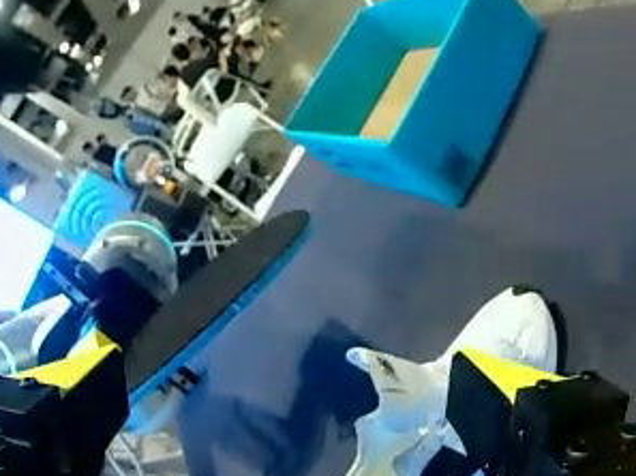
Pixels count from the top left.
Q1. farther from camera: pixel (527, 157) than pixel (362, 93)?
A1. No

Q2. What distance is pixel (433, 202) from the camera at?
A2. It's roughly 607mm from the lens.

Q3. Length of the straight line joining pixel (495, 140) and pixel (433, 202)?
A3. Roughly 121mm.

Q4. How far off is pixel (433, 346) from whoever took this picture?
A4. Roughly 492mm from the viewpoint.

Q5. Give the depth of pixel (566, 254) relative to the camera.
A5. The camera is 402mm from pixel (566, 254).

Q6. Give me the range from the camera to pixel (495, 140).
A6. Somewhere near 558mm.

